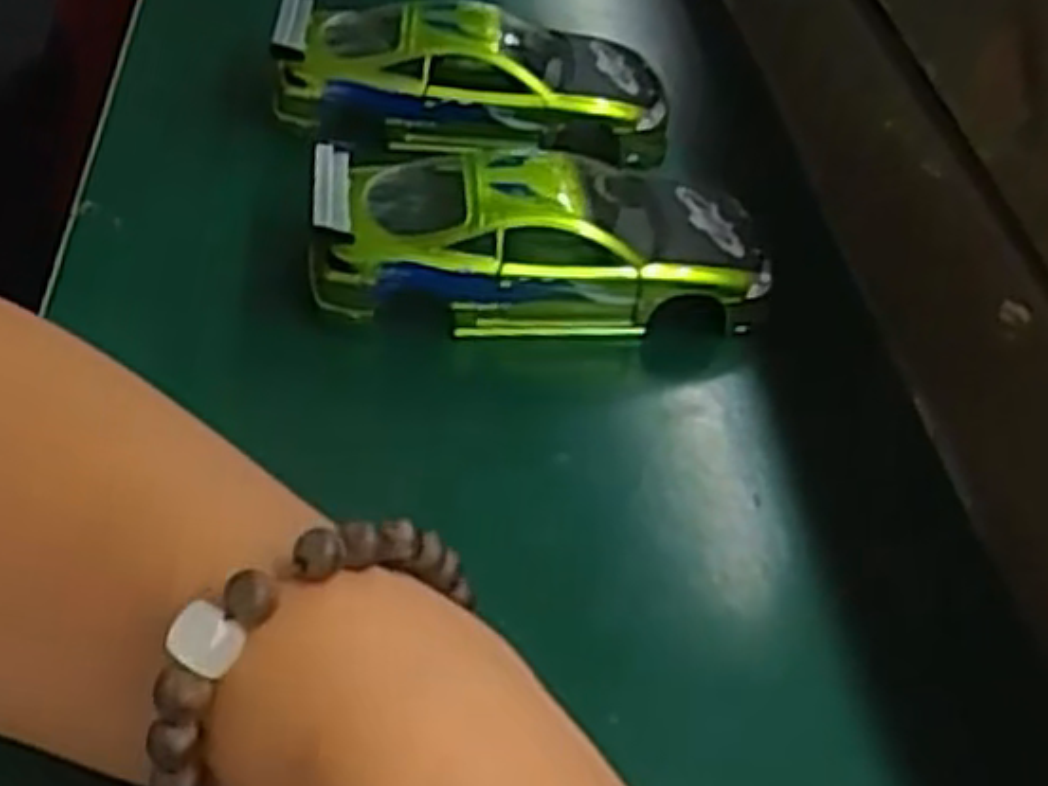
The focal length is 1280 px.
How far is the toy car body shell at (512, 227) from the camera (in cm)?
35.8
